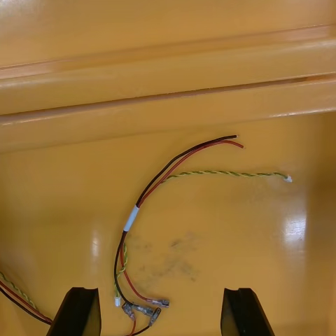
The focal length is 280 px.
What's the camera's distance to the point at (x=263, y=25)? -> Estimated at 16.5 cm.
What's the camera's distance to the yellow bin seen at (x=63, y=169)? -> Estimated at 20.1 cm.
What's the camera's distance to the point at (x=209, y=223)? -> Estimated at 22.3 cm.
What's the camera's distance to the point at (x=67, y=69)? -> Estimated at 11.9 cm.
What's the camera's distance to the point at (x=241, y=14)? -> Estimated at 16.3 cm.
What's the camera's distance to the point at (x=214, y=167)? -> Estimated at 20.3 cm.
